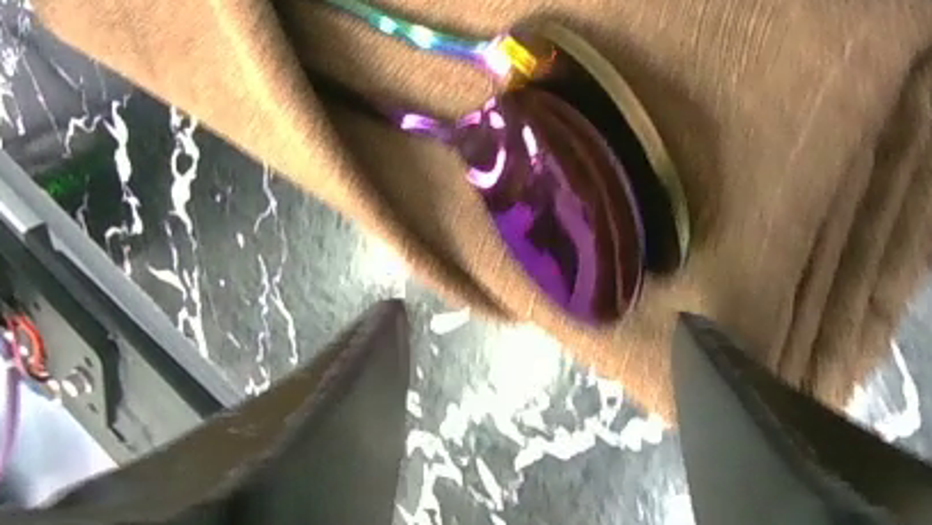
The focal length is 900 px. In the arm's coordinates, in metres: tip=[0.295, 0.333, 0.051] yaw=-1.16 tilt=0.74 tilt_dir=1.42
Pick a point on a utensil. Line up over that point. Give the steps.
Utensil: at (541, 51)
Going straight down, the gripper lands at: (553, 311)
Error right in the picture ≈ -0.008 m
Error up in the picture ≈ 0.043 m
Picture right, in the arm's axes = (cos(yaw), sin(yaw)) = (cos(-1.16), sin(-1.16)) = (0.399, -0.917)
Picture up, in the arm's axes = (-sin(yaw), cos(yaw)) = (0.917, 0.399)
Move = error right · picture right + error up · picture up = -0.008 · (0.399, -0.917) + 0.043 · (0.917, 0.399) = (0.036, 0.024) m
New position = tip + move = (0.295, 0.333) + (0.036, 0.024) = (0.331, 0.357) m
Length of the move = √(0.036² + 0.024²) = 0.043 m
Lined up to begin with (within 0.02 m)? 0.043 ≥ 0.02, so no
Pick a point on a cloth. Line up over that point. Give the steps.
Cloth: at (800, 81)
Going straight down, the gripper lands at: (553, 311)
Error right in the picture ≈ 0.034 m
Error up in the picture ≈ 0.046 m
Picture right, in the arm's axes = (cos(yaw), sin(yaw)) = (cos(-1.16), sin(-1.16)) = (0.399, -0.917)
Picture up, in the arm's axes = (-sin(yaw), cos(yaw)) = (0.917, 0.399)
Move = error right · picture right + error up · picture up = 0.034 · (0.399, -0.917) + 0.046 · (0.917, 0.399) = (0.056, -0.013) m
New position = tip + move = (0.295, 0.333) + (0.056, -0.013) = (0.351, 0.320) m
Length of the move = √(0.056² + (-0.013)²) = 0.057 m
Lined up to begin with (within 0.02 m)? 0.057 ≥ 0.02, so no
